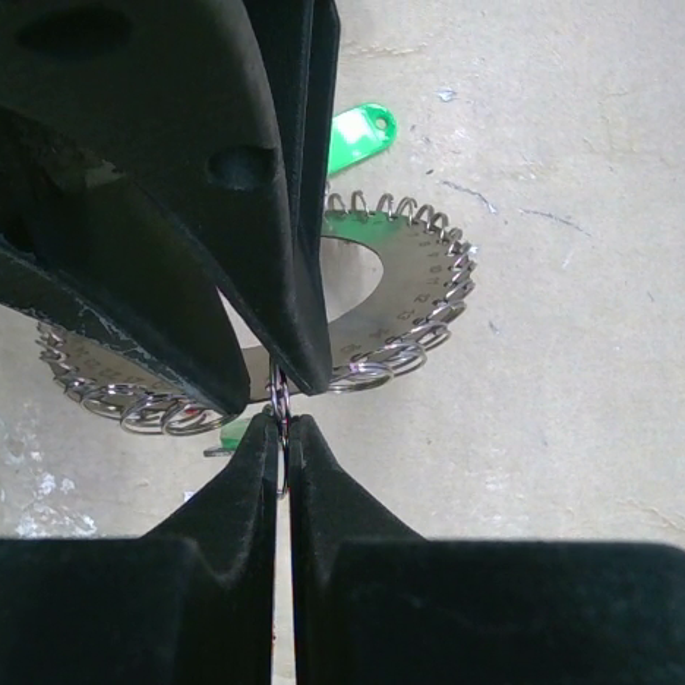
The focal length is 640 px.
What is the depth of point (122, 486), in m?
0.267
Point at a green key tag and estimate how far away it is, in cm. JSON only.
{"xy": [363, 128], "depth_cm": 27.8}
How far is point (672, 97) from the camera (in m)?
0.295
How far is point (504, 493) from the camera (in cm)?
28.1
